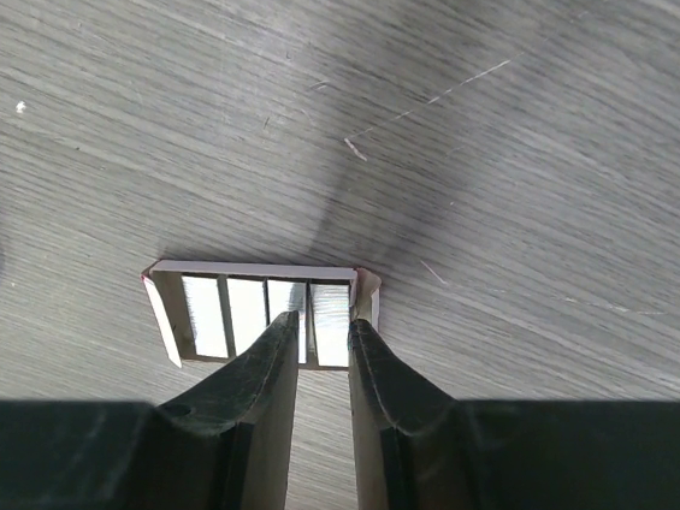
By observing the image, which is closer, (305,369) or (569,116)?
(569,116)

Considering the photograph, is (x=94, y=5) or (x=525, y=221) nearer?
(x=94, y=5)

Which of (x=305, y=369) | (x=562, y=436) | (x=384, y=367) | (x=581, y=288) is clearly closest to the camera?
(x=562, y=436)

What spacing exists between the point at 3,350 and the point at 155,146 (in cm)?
13.0

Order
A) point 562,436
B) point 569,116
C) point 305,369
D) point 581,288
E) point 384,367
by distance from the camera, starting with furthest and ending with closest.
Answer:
point 305,369 > point 581,288 > point 569,116 > point 384,367 > point 562,436

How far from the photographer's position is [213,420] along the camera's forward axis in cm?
6.7

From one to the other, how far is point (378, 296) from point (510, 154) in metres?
0.059

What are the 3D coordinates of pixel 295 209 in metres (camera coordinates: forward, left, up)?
(0.142, 0.013, 0.013)

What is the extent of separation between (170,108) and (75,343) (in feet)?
0.372

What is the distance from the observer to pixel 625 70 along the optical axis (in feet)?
0.367

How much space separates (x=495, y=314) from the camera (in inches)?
6.13

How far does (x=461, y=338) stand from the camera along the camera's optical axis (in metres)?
0.163

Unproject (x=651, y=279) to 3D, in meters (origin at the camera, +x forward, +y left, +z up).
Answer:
(0.142, -0.094, -0.007)

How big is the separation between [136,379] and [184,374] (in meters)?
0.024

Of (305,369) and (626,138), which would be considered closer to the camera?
(626,138)

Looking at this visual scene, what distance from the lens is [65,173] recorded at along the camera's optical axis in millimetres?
143

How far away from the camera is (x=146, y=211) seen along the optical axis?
5.82 inches

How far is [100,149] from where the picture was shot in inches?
5.40

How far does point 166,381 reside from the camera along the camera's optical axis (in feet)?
0.637

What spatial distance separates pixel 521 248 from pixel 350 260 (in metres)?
0.052

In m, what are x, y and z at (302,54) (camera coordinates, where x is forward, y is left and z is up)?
(0.117, 0.009, 0.049)

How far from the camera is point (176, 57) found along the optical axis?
12.0cm

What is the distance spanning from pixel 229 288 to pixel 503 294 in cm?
8.8
